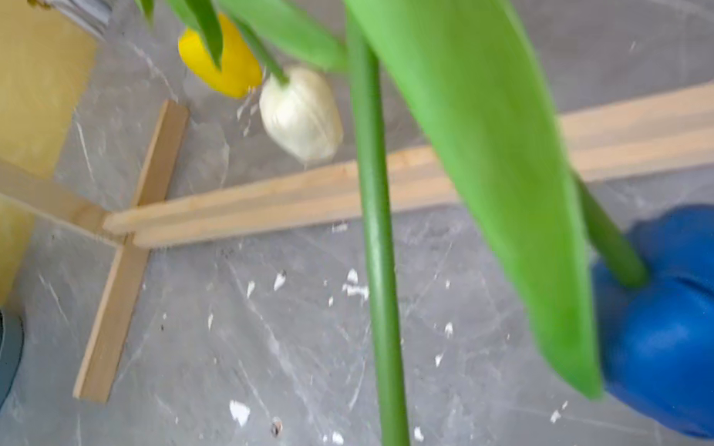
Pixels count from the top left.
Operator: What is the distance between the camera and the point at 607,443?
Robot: 8.4 inches
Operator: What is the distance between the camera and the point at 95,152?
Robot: 25.4 inches
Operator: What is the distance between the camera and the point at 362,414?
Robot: 11.5 inches
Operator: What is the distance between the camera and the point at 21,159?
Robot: 28.6 inches
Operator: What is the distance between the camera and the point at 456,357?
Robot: 10.7 inches
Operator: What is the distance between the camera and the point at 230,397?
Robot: 14.2 inches
